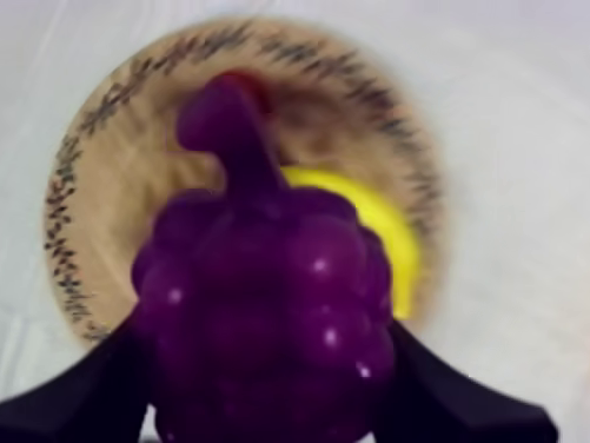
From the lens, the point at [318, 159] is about thirty-three centimetres away.
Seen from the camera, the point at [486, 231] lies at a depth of thirty-two centimetres.
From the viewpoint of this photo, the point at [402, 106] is thirty-two centimetres away.
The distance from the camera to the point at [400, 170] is thirty-two centimetres.
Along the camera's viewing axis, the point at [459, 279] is thirty-two centimetres out.
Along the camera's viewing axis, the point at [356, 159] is thirty-two centimetres out.
